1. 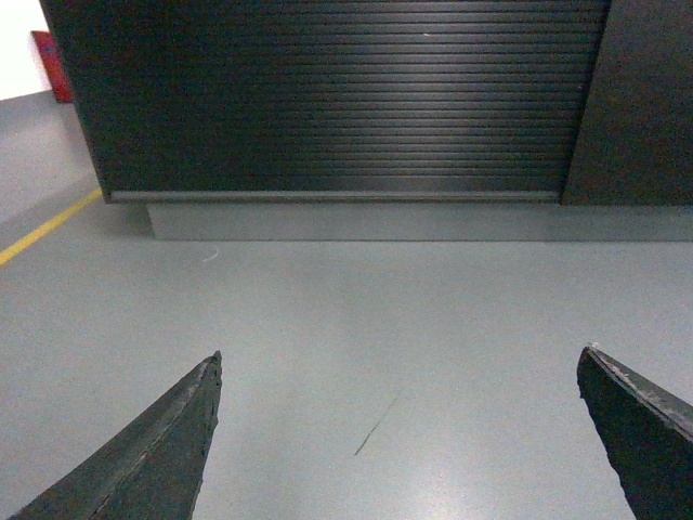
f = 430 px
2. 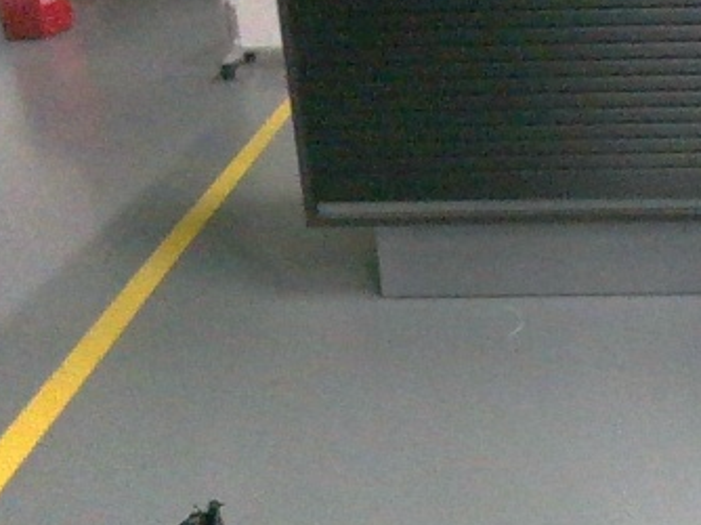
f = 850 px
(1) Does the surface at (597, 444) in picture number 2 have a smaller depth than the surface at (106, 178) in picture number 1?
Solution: Yes
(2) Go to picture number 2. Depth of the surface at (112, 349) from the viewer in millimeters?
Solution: About 1362 mm
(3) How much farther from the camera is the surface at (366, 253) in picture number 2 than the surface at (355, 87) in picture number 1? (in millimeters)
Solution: 541 mm
